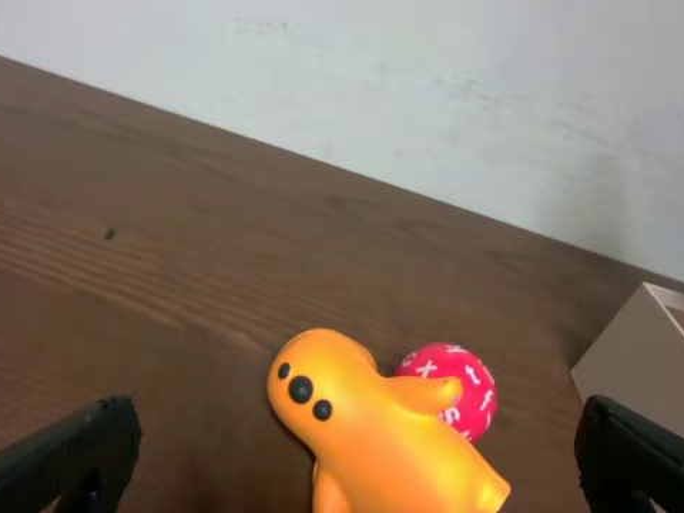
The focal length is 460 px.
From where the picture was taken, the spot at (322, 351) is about 24.6 cm away.
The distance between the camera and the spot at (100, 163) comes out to 44.9 cm.
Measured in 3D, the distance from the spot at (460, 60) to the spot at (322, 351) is 41.0 cm.
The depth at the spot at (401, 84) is 53.9 cm.
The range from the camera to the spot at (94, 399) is 25.3 cm.
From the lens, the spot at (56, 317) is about 29.0 cm away.
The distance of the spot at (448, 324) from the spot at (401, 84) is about 29.5 cm.
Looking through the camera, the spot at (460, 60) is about 51.7 cm away.
